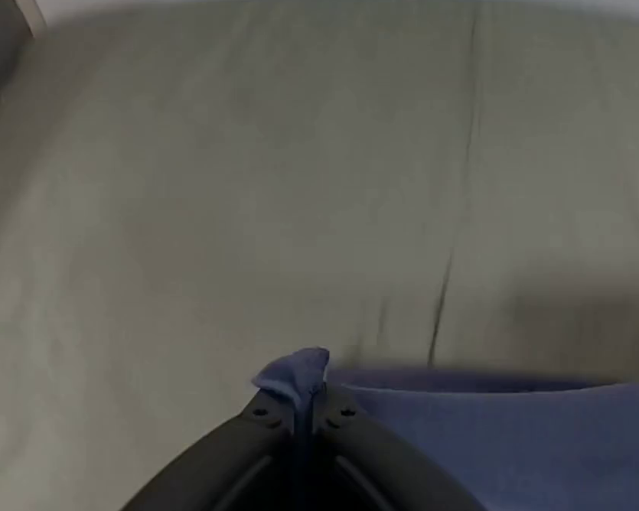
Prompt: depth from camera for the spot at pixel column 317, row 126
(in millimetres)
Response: 369 millimetres

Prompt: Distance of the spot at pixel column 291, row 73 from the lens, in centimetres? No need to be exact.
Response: 41 centimetres

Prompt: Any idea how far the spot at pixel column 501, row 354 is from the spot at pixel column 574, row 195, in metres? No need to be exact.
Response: 0.16 metres

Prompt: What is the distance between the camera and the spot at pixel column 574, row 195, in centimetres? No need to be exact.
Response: 32 centimetres

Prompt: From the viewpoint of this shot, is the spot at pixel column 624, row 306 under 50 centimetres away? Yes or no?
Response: Yes

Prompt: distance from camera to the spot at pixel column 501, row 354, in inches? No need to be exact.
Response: 10 inches

